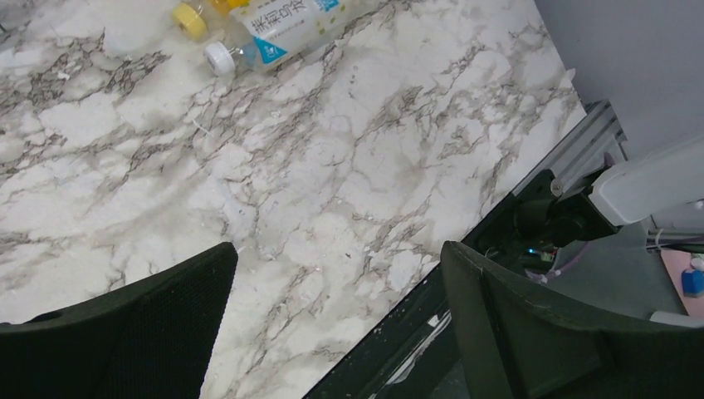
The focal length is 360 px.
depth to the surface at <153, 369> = 3 in
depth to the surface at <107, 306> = 3 in
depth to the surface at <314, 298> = 16 in
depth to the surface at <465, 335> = 5 in
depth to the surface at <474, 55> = 21 in
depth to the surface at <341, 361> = 17 in
